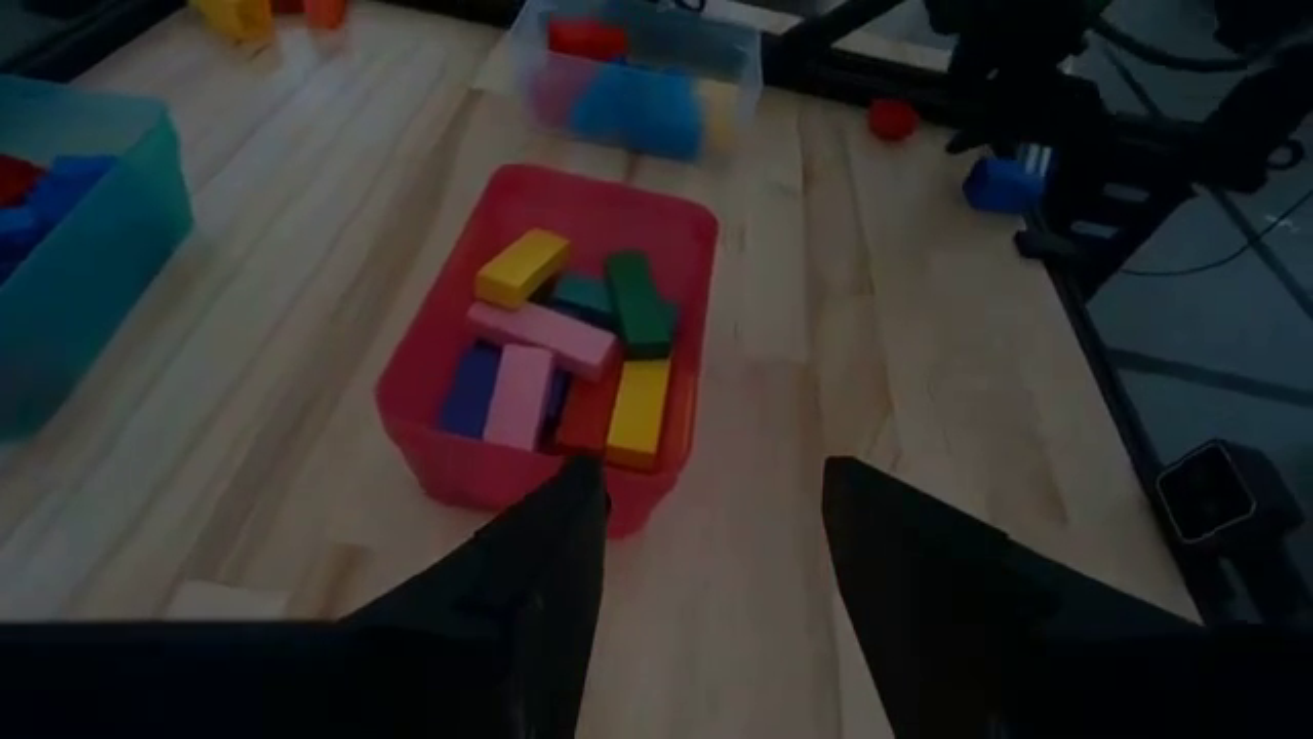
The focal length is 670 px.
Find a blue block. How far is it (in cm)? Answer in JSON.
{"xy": [1000, 187], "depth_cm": 53.9}
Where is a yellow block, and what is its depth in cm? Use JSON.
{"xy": [530, 259], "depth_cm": 36.0}
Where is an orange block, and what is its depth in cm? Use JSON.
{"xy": [589, 399], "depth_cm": 33.7}
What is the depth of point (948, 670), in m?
0.070
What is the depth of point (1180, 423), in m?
1.726
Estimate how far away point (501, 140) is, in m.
0.496
